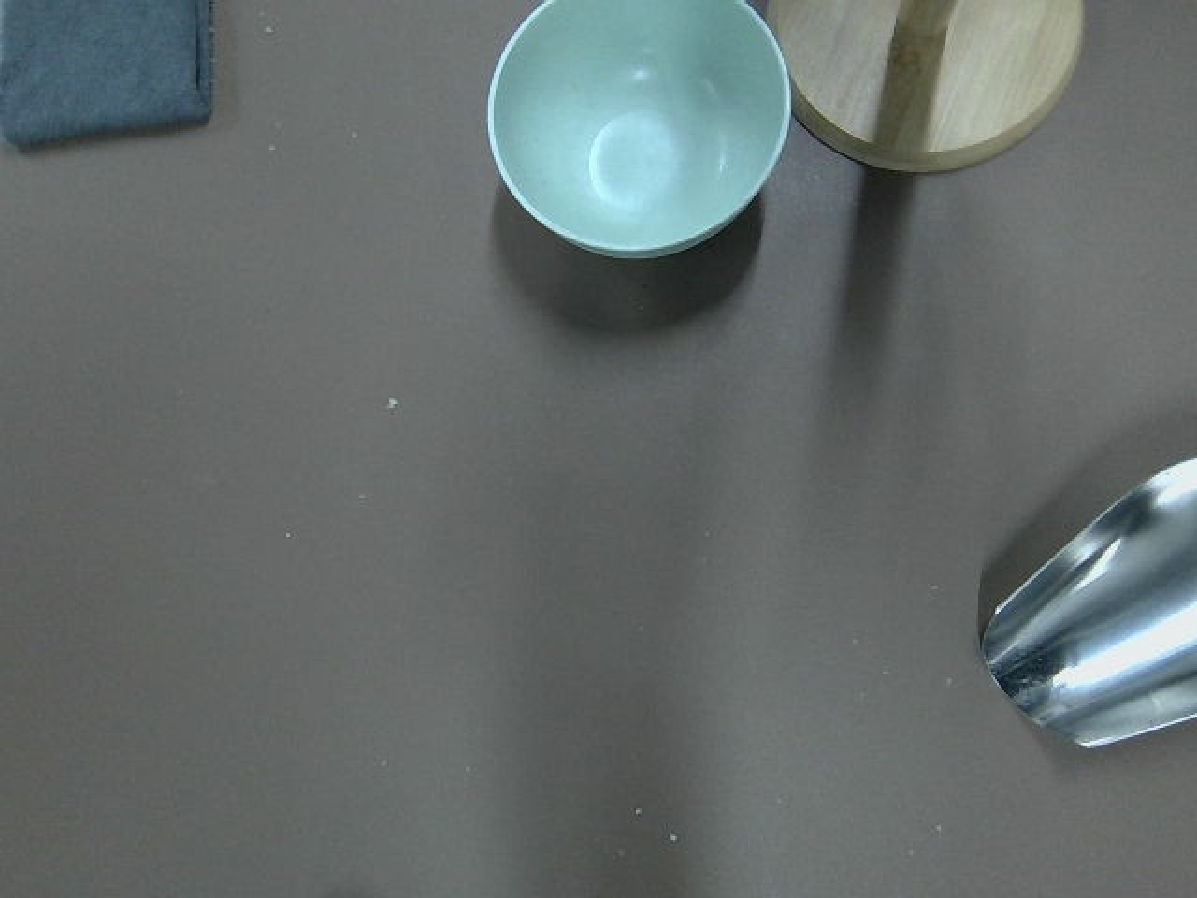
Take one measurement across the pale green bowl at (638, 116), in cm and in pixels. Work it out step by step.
Actual size ≈ 13.2 cm
Edge pixels: (489, 129), (788, 129)
Size in the image = 788 - 489 = 299 px
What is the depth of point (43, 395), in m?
0.459
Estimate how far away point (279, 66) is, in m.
0.468
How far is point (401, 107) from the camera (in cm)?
45.6
